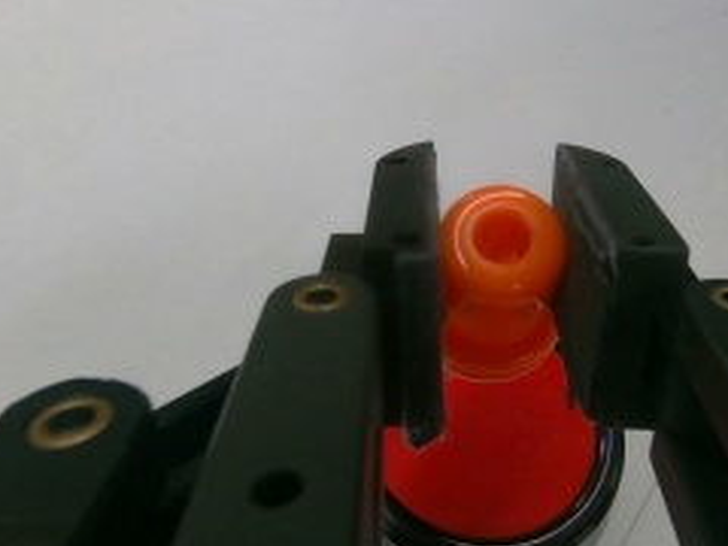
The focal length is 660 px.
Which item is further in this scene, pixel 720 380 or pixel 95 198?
pixel 95 198

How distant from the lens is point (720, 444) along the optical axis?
0.226ft

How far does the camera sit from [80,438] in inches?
2.44

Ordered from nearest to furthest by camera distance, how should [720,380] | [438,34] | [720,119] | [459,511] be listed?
[720,380]
[459,511]
[720,119]
[438,34]

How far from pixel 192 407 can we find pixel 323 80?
0.187 metres

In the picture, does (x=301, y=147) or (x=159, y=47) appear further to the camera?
(x=159, y=47)

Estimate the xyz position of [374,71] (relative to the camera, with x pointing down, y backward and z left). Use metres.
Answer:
(-0.076, -0.247, -0.005)

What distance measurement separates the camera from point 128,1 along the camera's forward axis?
0.268 metres

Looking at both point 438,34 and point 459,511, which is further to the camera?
point 438,34

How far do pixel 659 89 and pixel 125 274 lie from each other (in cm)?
20.3

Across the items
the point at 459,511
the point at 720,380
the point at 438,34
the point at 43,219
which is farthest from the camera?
the point at 438,34

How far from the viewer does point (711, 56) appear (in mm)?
260

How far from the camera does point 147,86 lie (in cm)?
23.8

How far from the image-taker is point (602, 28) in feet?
0.884

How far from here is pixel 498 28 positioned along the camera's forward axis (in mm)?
267

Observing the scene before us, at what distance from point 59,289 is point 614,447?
149 millimetres

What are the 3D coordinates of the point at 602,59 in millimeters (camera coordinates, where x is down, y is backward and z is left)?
(-87, -257, -97)

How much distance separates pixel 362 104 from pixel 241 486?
0.650ft

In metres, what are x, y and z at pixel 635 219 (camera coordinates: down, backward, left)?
(-0.007, -0.082, -0.036)

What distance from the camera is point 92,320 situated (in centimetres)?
18.2

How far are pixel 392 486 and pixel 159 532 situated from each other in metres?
0.085

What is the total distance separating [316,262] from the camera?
0.193m

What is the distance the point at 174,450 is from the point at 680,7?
0.300 m
